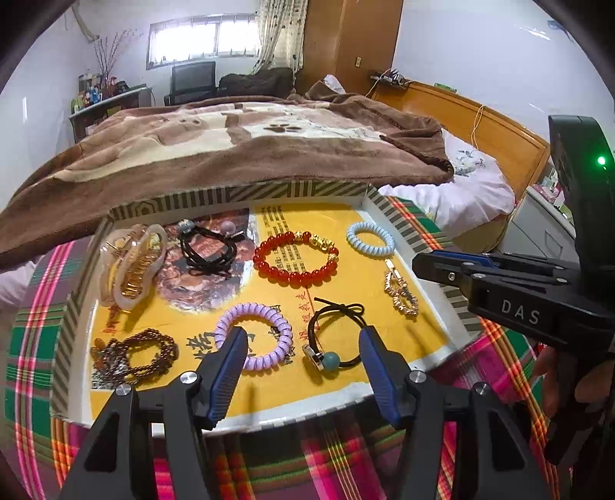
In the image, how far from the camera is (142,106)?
4.145 ft

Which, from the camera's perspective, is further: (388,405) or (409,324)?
(409,324)

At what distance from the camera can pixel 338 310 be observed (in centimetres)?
18.6

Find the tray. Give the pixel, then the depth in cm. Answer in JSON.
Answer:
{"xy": [291, 190], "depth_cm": 26.8}

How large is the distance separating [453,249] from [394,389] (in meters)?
0.28

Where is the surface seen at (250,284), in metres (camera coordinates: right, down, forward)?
(-0.045, 0.013, 0.192)

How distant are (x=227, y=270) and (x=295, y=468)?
0.16 metres

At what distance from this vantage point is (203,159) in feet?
1.56

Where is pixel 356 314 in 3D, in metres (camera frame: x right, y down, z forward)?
(0.041, 0.036, 0.183)

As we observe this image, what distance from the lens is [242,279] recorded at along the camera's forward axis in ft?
0.64

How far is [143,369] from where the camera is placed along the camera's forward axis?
125mm

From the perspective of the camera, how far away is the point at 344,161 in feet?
1.93

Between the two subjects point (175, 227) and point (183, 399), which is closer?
point (183, 399)

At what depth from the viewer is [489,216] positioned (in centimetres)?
61.7

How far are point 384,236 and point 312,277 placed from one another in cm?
11.0

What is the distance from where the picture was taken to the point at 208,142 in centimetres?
55.8

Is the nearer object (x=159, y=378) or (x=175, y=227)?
(x=159, y=378)

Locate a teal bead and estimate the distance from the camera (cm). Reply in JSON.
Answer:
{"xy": [330, 361], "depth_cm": 14.6}

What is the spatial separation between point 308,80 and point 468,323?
235.5cm
